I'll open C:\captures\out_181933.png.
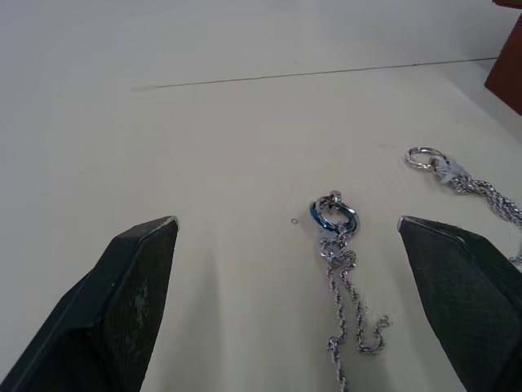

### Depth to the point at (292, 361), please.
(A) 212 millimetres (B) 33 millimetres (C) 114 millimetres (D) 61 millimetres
(C)

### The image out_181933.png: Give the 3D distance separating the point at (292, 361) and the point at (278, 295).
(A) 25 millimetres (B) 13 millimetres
(A)

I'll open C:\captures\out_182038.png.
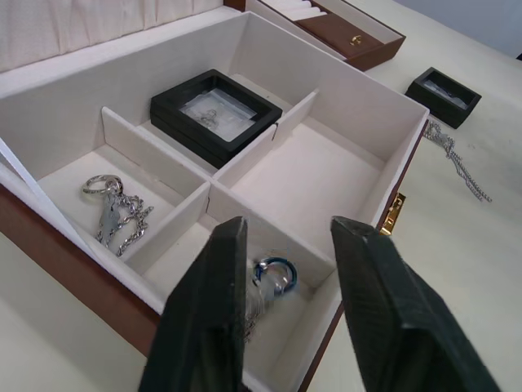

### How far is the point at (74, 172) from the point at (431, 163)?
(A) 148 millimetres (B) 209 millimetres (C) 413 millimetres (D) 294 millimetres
(D)

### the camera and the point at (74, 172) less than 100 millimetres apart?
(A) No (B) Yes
(A)

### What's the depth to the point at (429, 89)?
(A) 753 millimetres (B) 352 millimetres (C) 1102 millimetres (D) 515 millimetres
(B)

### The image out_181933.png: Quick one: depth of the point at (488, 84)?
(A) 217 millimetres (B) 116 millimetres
(A)

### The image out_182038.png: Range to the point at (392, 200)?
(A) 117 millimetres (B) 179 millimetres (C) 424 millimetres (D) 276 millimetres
(B)

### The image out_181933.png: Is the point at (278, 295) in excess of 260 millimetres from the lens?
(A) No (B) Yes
(A)

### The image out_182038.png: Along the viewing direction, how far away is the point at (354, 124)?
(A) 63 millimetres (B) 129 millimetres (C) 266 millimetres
(C)

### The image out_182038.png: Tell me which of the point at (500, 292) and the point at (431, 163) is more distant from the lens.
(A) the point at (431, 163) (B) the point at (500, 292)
(A)

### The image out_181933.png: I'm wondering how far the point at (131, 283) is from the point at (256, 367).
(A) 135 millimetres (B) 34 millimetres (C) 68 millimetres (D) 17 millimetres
(C)

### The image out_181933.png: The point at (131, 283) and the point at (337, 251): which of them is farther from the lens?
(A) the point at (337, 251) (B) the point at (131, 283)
(A)

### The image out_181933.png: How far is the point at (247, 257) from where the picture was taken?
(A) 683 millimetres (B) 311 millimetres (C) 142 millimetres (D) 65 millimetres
(C)

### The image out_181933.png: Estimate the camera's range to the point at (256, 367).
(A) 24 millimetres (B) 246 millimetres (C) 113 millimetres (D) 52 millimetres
(C)

